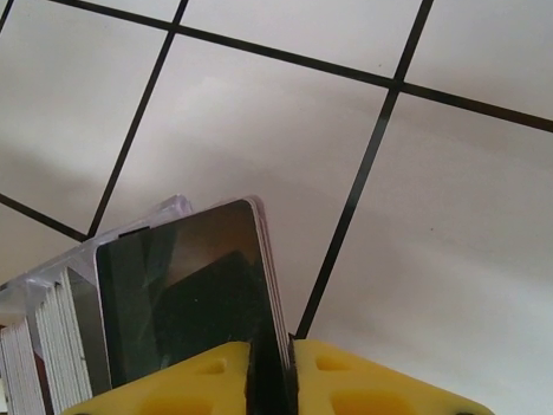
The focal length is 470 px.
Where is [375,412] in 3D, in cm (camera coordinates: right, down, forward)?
(1.5, 3.1, 7.2)

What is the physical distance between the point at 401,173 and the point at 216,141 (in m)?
0.073

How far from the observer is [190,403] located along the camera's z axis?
7.0 cm

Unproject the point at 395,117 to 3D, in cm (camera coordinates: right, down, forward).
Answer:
(4.3, -3.3, 17.0)

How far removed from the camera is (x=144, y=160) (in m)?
0.197

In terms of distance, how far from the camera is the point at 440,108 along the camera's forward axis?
0.166 metres

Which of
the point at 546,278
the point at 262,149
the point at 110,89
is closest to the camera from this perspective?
the point at 546,278

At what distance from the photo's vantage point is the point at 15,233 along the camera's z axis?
211mm

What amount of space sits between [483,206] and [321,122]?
6.4cm

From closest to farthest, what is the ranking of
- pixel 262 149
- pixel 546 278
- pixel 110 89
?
pixel 546 278 → pixel 262 149 → pixel 110 89

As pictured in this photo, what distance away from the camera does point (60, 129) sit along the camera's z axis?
0.211 meters

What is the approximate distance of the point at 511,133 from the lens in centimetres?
15.8

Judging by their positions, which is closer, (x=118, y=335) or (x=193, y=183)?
(x=118, y=335)

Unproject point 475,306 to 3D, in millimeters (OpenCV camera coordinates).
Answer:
(65, 32, 155)

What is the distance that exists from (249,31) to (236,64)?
15 millimetres

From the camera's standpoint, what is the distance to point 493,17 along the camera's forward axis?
0.539ft

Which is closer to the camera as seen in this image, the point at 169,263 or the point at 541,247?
the point at 169,263

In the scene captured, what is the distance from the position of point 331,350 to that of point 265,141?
0.366ft

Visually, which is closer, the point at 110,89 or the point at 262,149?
the point at 262,149

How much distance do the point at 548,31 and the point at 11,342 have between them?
198mm

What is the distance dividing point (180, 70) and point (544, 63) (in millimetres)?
138

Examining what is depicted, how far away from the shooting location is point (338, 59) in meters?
0.178

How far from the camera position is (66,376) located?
4.60 inches
